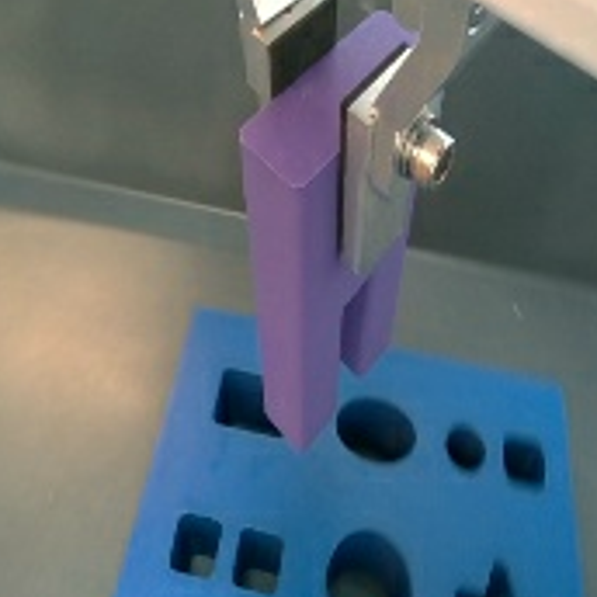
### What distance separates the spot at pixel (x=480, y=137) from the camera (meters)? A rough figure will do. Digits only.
0.39

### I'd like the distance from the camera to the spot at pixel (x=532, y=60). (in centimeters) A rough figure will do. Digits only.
36

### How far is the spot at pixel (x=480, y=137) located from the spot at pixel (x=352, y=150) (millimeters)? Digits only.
298

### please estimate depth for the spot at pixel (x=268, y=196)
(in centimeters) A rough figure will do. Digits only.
13

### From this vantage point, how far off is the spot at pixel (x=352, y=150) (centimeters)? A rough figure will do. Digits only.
12

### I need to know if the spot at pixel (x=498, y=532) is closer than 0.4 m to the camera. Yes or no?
Yes.

